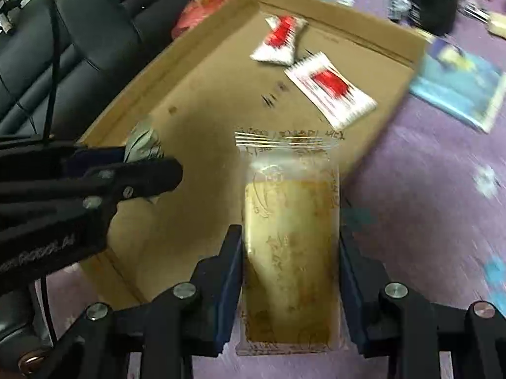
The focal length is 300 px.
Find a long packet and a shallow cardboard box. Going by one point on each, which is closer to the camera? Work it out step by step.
Long packet: pixel (290, 311), depth: about 9.8 cm
Shallow cardboard box: pixel (203, 90), depth: about 26.7 cm
Depths: 9.8 < 26.7
Answer: long packet
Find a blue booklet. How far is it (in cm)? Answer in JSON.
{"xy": [456, 79], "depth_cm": 22.4}
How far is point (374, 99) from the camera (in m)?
0.226
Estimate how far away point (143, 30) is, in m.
0.843
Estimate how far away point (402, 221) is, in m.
0.183
